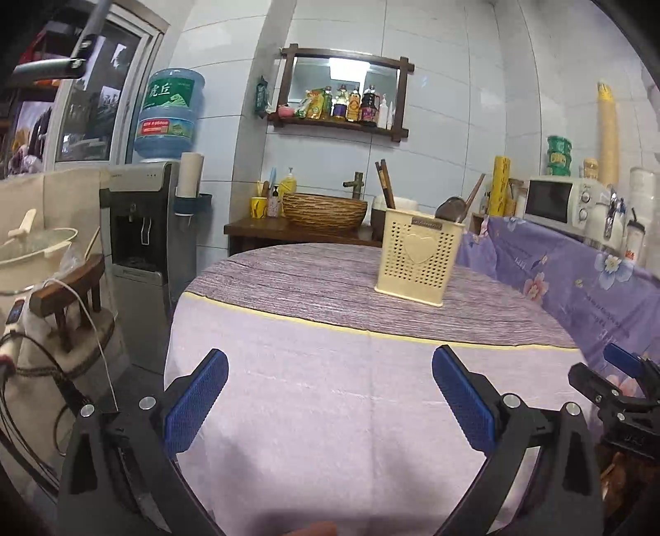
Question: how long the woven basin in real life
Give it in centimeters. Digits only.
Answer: 34.8

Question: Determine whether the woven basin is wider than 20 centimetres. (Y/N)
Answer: N

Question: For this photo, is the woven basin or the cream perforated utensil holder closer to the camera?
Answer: cream perforated utensil holder

